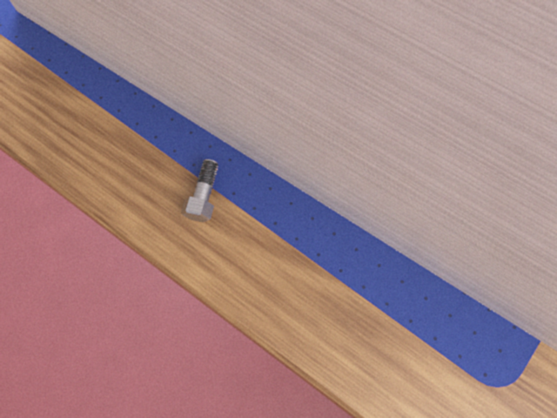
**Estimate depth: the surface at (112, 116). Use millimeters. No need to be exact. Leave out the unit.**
276

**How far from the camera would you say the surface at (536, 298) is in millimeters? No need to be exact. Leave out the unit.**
202

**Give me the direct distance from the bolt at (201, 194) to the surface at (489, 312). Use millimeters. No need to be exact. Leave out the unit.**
141

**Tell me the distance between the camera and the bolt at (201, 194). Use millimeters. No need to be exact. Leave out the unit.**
249

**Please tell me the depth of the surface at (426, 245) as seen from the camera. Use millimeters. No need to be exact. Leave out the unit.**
224

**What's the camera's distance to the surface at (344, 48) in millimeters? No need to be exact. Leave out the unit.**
145

